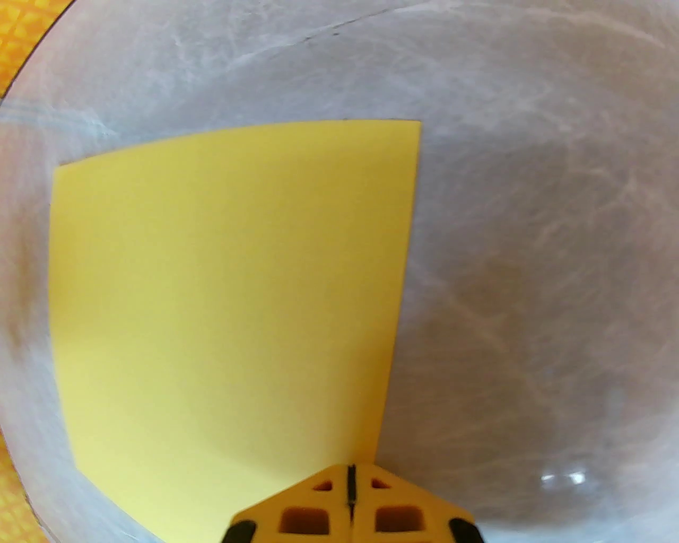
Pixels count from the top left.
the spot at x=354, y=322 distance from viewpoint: 89 mm
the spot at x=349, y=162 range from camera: 86 mm
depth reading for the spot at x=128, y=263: 118 mm
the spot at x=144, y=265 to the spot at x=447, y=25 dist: 127 mm
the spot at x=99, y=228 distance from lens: 124 mm
